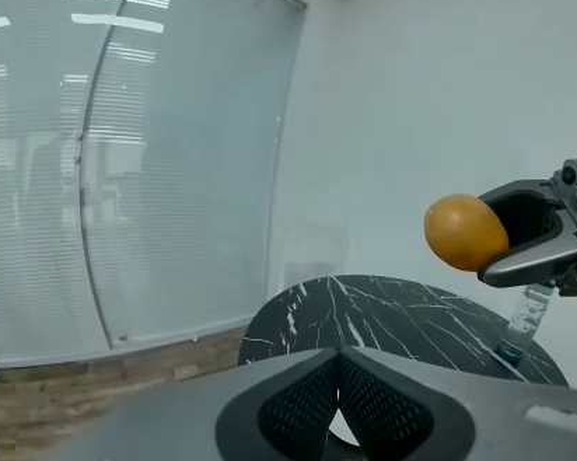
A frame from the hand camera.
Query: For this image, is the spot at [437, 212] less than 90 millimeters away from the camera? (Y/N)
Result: N
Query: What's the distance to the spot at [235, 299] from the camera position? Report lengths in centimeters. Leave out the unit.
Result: 147.4
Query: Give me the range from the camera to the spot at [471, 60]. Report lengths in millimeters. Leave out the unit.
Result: 551
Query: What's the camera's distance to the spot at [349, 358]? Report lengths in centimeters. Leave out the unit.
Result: 8.7
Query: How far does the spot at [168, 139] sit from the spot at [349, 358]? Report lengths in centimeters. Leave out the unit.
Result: 128.0
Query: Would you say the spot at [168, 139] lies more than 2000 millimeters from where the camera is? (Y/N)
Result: N
